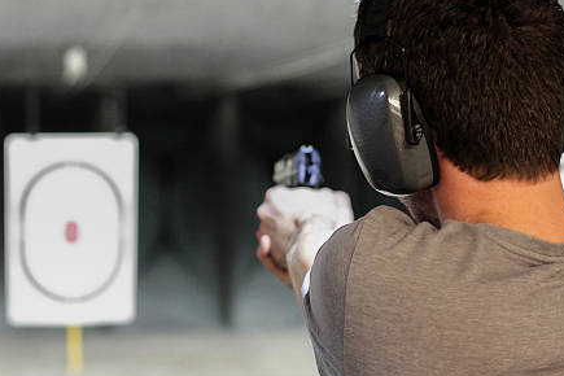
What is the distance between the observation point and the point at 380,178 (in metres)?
0.58

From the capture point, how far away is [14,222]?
4.72 meters

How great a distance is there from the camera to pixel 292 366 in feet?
16.5

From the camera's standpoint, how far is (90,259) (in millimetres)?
4776

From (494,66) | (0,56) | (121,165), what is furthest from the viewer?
(0,56)

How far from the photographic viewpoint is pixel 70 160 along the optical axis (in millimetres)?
4592

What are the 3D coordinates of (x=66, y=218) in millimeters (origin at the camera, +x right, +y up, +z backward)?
(-1055, -149, -4749)

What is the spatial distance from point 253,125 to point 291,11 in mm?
1341

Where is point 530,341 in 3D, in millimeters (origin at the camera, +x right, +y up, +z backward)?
(128, -79, -501)

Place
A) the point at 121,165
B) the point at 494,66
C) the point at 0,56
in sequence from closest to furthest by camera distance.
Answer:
the point at 494,66
the point at 121,165
the point at 0,56

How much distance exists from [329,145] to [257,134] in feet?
1.59

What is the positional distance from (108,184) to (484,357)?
438 cm

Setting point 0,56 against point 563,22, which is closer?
point 563,22

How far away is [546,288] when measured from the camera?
509mm

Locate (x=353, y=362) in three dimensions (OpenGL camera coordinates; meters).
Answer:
(0.04, -0.09, -0.53)

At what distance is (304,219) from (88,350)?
5.03 m

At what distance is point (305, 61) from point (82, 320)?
2.17 metres

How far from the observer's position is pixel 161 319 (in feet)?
20.7

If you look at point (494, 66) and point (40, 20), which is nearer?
point (494, 66)

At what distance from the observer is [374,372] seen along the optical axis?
522 mm

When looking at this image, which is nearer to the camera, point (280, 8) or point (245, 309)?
point (280, 8)

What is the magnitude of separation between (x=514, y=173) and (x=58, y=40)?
5098 millimetres

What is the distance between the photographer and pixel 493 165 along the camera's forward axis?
21.8 inches
